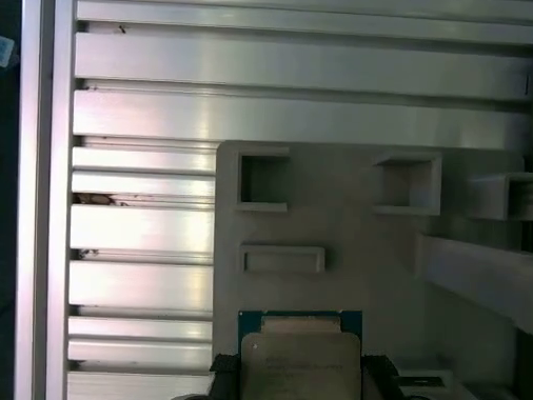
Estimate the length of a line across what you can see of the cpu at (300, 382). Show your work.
True span ≈ 4.1 cm
Opposite edges: (240, 382), (360, 382)
Span in the image = 360 - 240 = 120 px
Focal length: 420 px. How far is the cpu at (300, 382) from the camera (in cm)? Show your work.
Depth = focal length × true span / span in the image = 420 × 4.1 / 120 = 14.3 cm
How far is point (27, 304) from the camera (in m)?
0.29
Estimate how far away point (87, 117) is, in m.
0.29
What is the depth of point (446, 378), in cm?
27.1
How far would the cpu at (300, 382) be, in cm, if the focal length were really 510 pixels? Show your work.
Depth = focal length × true span / span in the image = 510 × 4.1 / 120 = 17.4 cm
